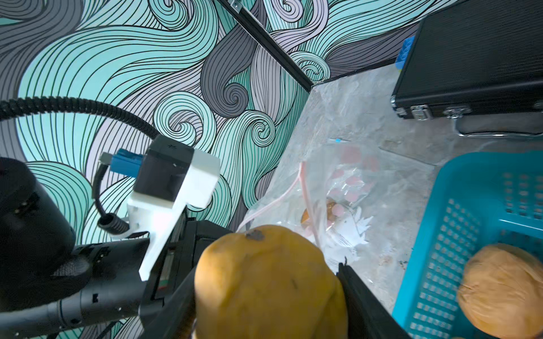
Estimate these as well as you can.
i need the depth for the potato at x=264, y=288 approx. 68 millimeters
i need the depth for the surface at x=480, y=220 approx. 260 millimeters
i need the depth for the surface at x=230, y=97 approx. 657 millimeters
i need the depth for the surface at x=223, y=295 approx. 65 millimeters
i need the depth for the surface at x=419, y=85 approx. 347 millimeters
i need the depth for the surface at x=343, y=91 approx. 600 millimeters
